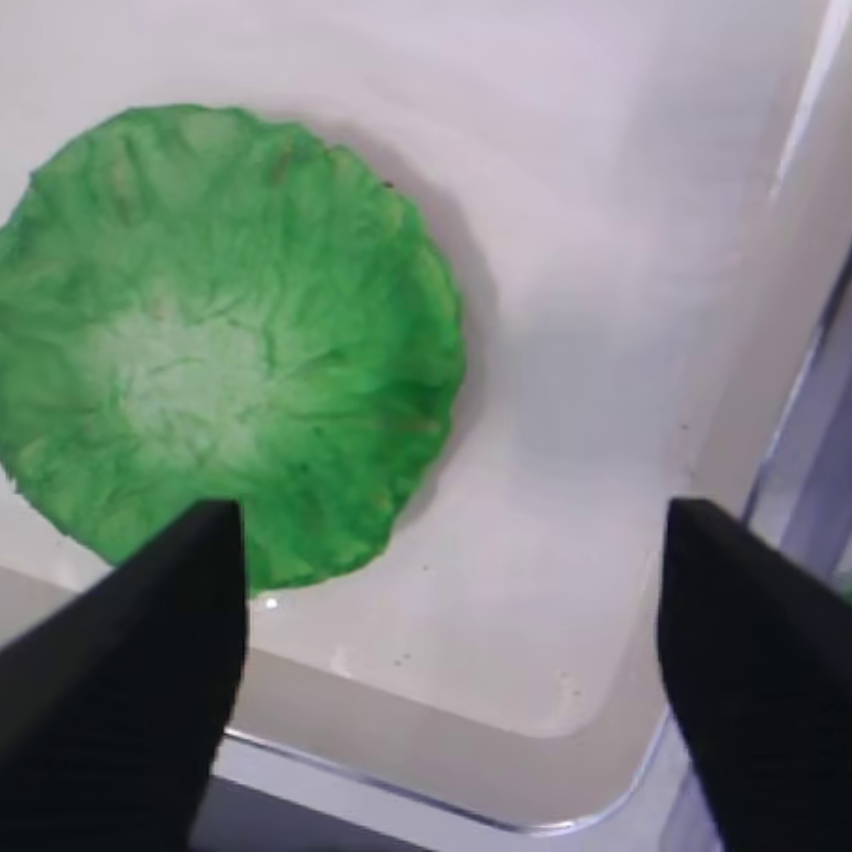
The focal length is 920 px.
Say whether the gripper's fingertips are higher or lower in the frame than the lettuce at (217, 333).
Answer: lower
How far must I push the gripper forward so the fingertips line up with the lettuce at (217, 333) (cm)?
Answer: about 10.6 cm
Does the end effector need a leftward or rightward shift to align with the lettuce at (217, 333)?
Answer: left
